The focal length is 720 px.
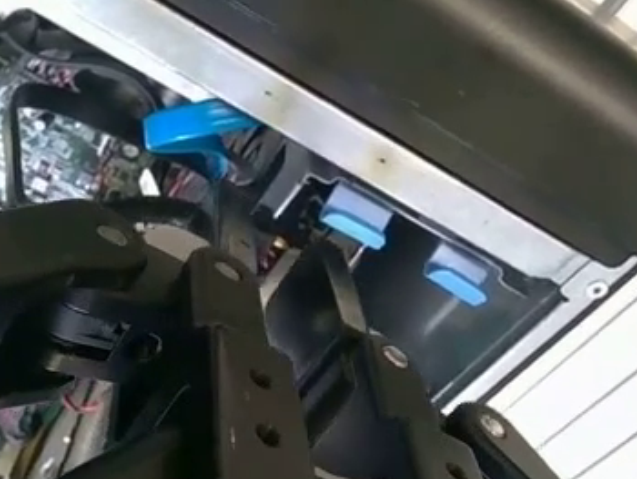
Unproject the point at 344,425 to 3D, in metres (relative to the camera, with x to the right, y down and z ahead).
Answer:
(0.004, 0.031, 0.122)

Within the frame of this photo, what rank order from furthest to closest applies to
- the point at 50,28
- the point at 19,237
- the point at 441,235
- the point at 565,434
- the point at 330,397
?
the point at 565,434 → the point at 50,28 → the point at 441,235 → the point at 330,397 → the point at 19,237

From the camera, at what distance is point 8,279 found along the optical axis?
91 mm

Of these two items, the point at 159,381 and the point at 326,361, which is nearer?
the point at 159,381

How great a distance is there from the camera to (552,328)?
0.594 feet

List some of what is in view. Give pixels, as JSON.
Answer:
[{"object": "blue wire plug", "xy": [197, 124]}]

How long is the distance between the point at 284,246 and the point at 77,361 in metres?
0.078

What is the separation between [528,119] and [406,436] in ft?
0.249

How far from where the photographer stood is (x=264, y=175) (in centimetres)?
19.2

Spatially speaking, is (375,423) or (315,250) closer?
(375,423)

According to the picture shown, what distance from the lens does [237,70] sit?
0.144m

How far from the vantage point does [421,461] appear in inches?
3.85

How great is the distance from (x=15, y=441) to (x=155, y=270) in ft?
1.172

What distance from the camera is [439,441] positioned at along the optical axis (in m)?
0.105

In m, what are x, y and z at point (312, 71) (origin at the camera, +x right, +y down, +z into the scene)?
(-0.001, -0.033, 0.144)

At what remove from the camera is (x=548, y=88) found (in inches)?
5.85

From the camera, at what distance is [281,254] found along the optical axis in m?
0.181

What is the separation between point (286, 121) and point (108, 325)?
60mm
